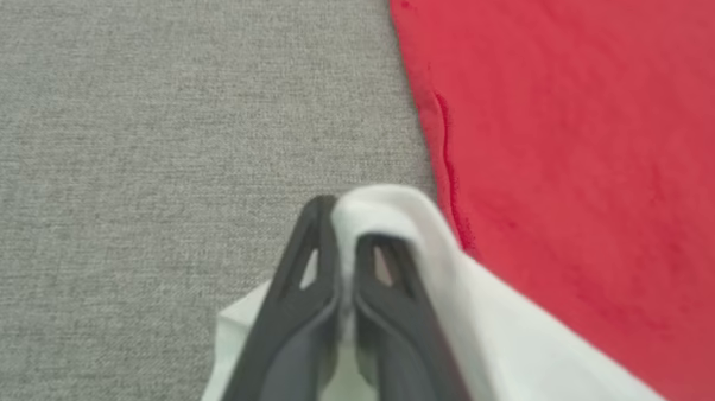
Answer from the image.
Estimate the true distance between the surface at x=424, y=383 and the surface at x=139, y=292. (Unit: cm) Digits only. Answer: 10.4
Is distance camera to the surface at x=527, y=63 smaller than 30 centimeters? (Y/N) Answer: Y
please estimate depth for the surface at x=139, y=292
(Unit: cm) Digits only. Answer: 15.0
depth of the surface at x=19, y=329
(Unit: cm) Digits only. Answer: 14.1
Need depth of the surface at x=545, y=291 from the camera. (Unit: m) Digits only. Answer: 0.158
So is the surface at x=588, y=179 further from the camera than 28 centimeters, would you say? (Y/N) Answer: N
